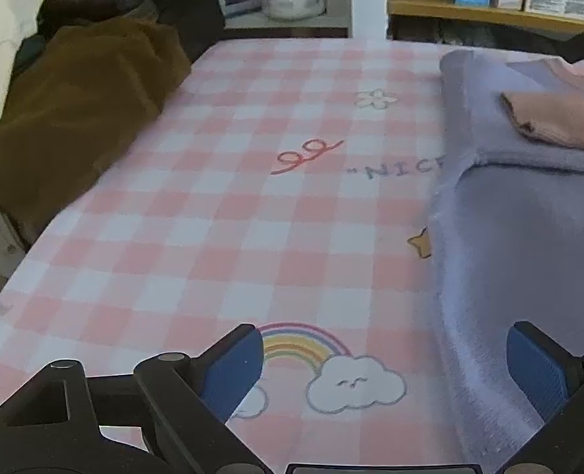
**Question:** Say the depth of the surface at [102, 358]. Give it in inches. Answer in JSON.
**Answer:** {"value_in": 9.5}

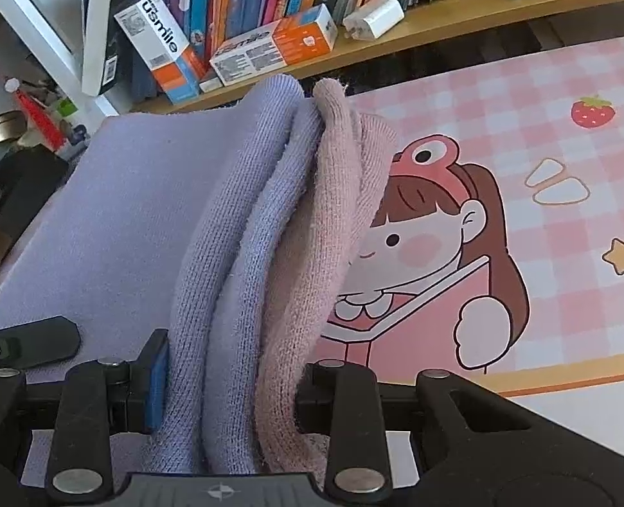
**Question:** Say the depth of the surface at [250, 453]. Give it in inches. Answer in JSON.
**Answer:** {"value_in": 4.4}

